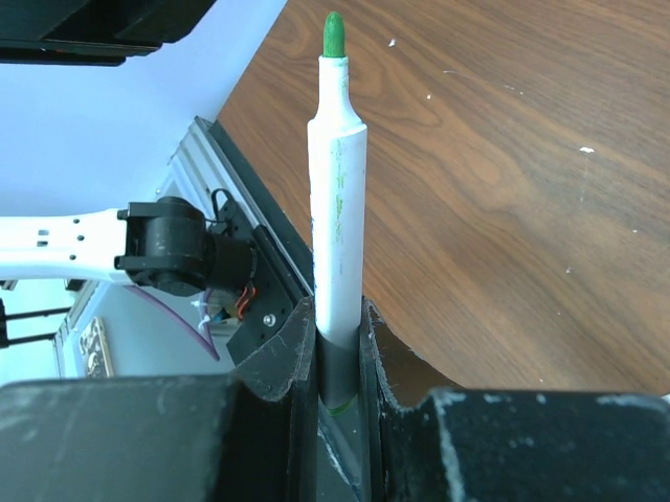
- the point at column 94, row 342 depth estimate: 0.715 m.
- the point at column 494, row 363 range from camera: 0.305 m.
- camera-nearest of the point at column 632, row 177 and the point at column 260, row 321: The point at column 632, row 177.
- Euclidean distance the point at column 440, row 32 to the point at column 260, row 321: 0.348 m.
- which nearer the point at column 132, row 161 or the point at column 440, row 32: The point at column 440, row 32.
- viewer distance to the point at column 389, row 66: 0.421 m.
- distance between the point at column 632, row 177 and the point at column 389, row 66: 0.253 m.
